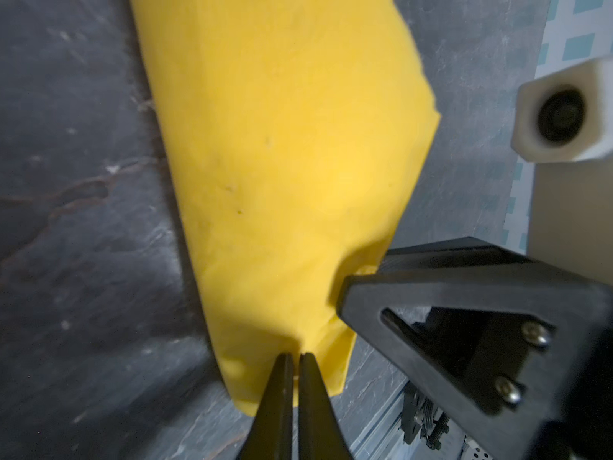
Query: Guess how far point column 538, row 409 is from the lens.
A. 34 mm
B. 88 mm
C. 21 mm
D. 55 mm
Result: B.
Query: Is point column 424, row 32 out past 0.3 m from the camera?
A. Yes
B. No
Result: B.
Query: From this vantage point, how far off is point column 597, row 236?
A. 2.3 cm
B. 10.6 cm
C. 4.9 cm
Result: B.
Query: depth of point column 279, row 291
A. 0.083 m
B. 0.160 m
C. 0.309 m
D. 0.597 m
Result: A.
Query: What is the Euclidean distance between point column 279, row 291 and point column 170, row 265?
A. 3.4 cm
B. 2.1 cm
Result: A.
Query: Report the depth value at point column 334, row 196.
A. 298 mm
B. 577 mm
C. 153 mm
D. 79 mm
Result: D.
